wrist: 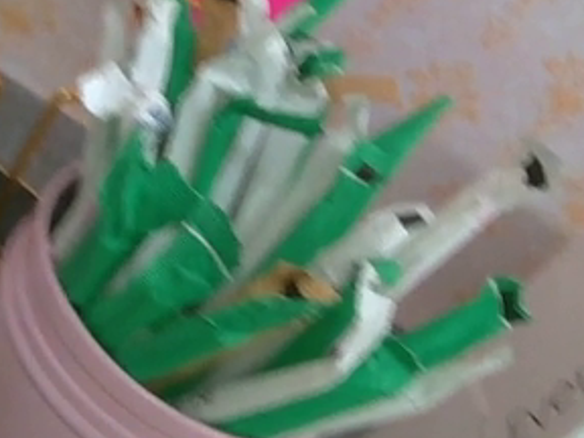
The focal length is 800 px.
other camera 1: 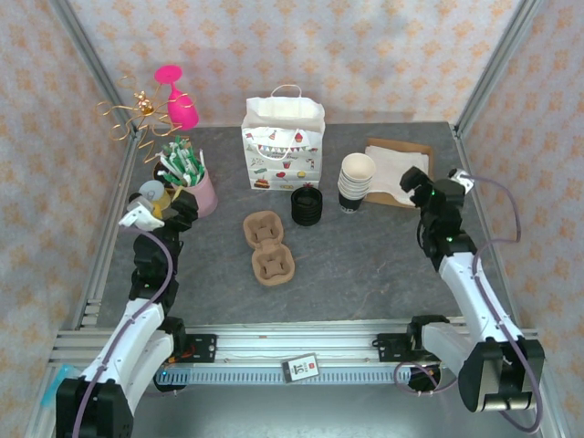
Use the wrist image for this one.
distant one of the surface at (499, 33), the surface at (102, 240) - The surface at (499, 33).
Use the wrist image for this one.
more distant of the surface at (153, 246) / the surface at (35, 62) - The surface at (35, 62).
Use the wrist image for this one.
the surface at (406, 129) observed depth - 22.5 centimeters.
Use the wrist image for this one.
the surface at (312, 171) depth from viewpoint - 22.2 centimeters.
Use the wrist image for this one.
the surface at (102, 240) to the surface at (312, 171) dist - 6.9 centimeters.
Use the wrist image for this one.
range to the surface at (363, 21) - 54.9 centimeters.
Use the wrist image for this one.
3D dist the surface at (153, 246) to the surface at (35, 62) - 44.8 centimeters.
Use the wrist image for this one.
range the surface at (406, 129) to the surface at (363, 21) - 34.4 centimeters.
